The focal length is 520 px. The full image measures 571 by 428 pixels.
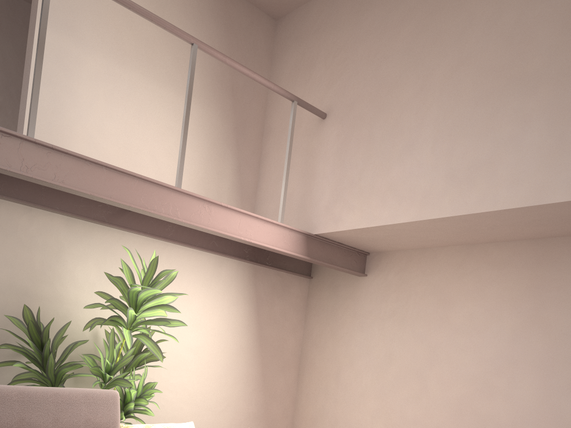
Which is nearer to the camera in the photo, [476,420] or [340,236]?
[476,420]

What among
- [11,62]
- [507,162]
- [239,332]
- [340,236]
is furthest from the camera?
[11,62]

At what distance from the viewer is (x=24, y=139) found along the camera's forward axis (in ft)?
9.78

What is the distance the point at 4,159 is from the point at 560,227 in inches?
124

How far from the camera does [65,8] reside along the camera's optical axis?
4.11 m

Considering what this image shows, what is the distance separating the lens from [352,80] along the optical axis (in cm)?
439

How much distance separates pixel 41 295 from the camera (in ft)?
11.7

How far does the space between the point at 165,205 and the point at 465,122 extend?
6.34 feet

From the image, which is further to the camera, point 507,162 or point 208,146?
point 208,146

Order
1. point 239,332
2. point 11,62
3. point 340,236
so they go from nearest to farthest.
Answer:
point 340,236
point 239,332
point 11,62

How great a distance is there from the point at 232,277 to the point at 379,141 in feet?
5.39

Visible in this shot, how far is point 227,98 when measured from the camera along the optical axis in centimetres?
492

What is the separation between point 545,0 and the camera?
3308 millimetres

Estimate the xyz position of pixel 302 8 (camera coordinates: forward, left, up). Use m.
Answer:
(5.12, -0.16, 1.69)

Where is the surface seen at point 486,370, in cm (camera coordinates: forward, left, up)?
(353, -142, -107)

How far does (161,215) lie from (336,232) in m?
1.37

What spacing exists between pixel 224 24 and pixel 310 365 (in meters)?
3.03

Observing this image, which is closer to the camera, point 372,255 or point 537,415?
point 537,415

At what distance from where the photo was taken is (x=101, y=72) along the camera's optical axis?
4205mm

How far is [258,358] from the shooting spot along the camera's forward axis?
464 centimetres

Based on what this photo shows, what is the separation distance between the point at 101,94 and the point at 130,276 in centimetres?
152

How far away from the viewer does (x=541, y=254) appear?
352 cm

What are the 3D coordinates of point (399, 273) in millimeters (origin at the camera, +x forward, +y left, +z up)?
(4361, -944, -483)
